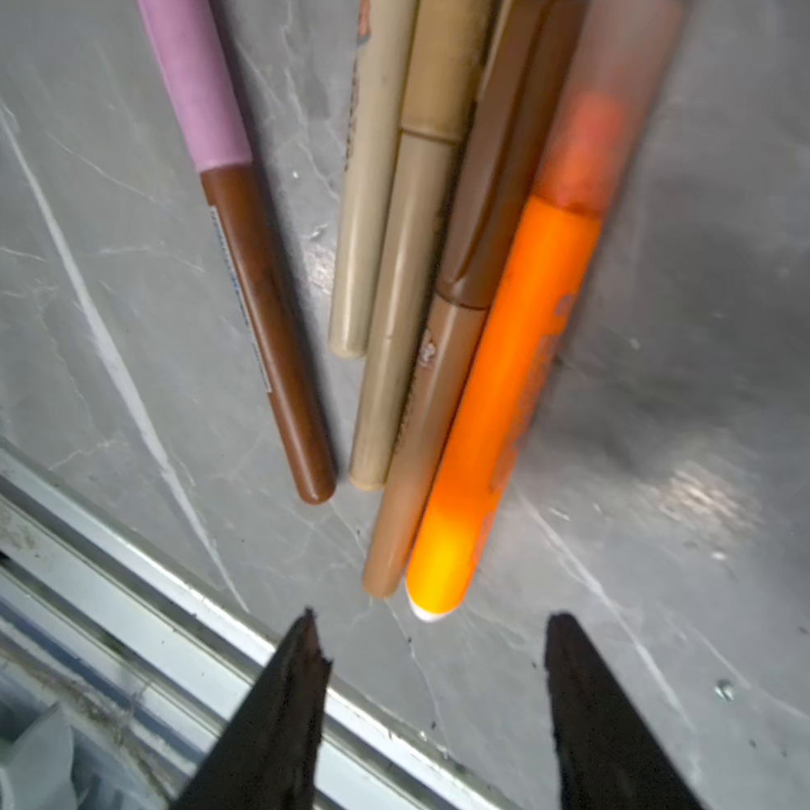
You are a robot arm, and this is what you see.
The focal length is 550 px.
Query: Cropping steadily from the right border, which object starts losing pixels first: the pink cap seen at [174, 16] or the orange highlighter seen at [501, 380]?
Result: the orange highlighter
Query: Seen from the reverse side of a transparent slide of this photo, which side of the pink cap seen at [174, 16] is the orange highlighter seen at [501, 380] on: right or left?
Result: left
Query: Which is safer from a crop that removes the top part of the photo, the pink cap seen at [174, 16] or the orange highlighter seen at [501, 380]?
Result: the orange highlighter
